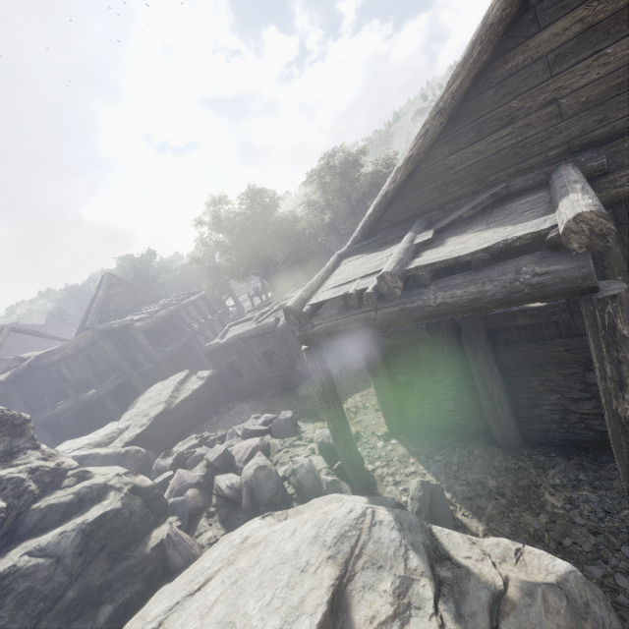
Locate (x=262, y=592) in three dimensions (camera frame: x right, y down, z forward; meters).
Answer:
(-0.64, 3.44, 3.90)

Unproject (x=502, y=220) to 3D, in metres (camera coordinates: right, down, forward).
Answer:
(2.71, -1.35, 4.54)

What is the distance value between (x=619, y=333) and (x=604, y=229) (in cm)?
114

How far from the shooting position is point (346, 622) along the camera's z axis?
3.49 meters

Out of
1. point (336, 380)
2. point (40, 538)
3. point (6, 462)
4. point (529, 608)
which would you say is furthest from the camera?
point (336, 380)

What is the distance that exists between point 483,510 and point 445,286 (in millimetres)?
4289

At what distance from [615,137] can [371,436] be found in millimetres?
7616

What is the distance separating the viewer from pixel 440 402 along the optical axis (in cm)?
750

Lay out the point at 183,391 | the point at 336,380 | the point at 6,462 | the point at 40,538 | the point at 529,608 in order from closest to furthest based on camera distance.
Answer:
1. the point at 529,608
2. the point at 40,538
3. the point at 6,462
4. the point at 336,380
5. the point at 183,391

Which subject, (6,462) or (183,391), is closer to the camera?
(6,462)

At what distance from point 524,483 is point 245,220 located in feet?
88.7

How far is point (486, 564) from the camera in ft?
12.3

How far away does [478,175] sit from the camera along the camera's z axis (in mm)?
5465

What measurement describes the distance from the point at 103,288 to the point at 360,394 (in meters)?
19.1

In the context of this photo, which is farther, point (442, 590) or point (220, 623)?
point (220, 623)

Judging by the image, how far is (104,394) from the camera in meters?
17.1

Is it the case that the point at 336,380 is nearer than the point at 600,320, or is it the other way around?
the point at 600,320

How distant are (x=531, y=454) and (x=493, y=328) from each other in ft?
8.44

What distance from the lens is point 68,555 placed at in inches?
204

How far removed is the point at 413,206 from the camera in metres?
6.30

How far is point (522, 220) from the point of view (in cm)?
418

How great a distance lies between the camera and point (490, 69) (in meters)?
4.70

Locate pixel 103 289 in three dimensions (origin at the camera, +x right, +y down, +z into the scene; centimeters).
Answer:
(-1401, -167, 2091)
